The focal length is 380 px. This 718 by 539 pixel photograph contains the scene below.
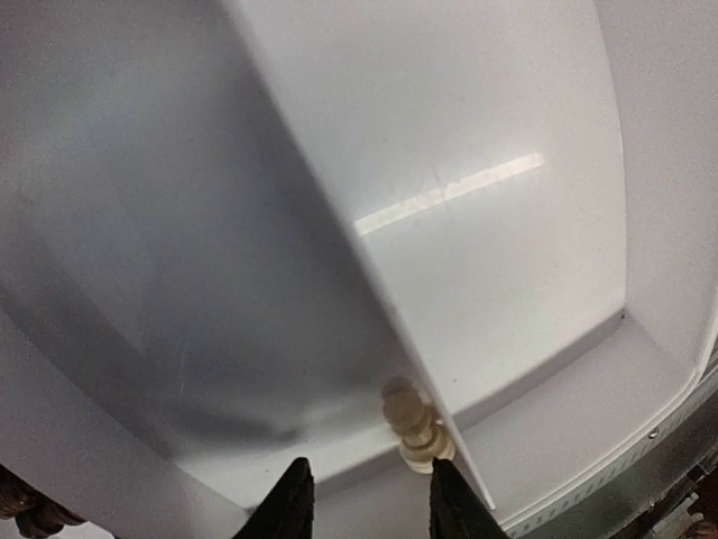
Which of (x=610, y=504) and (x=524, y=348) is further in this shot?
(x=610, y=504)

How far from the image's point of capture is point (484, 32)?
61mm

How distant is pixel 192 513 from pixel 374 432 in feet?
0.209

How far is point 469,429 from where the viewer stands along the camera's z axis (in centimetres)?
12.3

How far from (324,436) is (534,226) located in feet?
0.271

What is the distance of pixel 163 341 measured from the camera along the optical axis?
76 millimetres

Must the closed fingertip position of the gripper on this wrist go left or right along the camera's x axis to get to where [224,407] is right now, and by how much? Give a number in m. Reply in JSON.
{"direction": "left", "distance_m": 0.039}

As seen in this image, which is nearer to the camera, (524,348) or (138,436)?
(138,436)

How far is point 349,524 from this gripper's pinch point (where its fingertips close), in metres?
0.041

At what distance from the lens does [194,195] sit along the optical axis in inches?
2.49

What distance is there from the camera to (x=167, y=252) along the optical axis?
0.219 feet

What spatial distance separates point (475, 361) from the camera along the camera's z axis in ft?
0.345

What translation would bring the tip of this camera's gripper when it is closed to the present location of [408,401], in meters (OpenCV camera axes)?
(0.010, -0.018, 0.011)

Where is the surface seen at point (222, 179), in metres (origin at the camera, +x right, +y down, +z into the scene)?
(-0.026, -0.018, 0.063)

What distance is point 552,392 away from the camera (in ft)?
0.388

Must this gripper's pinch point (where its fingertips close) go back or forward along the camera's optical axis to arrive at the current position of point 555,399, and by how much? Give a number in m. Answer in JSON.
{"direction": "forward", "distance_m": 0.023}

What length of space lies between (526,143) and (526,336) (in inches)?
2.28

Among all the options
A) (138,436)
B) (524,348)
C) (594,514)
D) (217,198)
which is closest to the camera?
(217,198)

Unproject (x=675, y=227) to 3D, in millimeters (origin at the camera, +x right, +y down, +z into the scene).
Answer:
(85, -15, 81)

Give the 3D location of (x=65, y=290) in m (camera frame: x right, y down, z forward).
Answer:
(-0.065, 0.002, 0.063)

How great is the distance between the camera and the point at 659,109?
0.222 ft

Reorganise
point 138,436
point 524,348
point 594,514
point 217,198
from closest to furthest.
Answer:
point 217,198, point 138,436, point 524,348, point 594,514

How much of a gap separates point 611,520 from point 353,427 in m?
0.486

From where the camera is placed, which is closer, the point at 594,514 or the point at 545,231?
the point at 545,231

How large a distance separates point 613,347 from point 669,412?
0.033 meters

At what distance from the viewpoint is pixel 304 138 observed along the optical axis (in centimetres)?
6.4

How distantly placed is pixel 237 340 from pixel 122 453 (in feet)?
0.166
